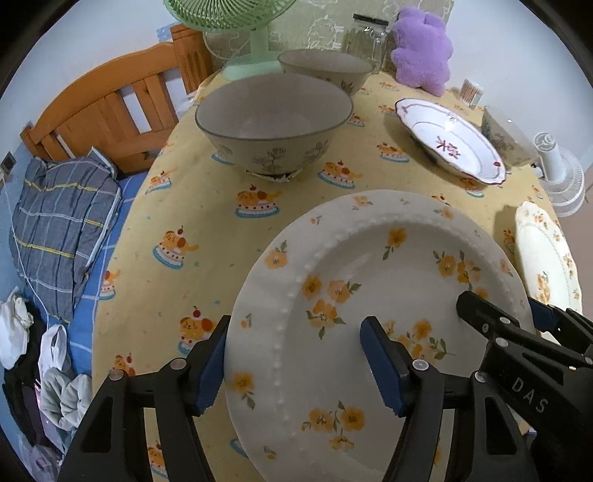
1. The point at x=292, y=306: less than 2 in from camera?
No.
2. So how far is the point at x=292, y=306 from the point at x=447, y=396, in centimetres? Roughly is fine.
It's about 8 cm.
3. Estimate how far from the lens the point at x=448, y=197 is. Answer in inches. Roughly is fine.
Around 8 in.
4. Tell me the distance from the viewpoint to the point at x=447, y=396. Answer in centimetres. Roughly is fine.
Somewhere near 6 cm.
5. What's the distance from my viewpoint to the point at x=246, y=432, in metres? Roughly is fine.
0.08 m from the camera.
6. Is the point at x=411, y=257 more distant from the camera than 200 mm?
No.
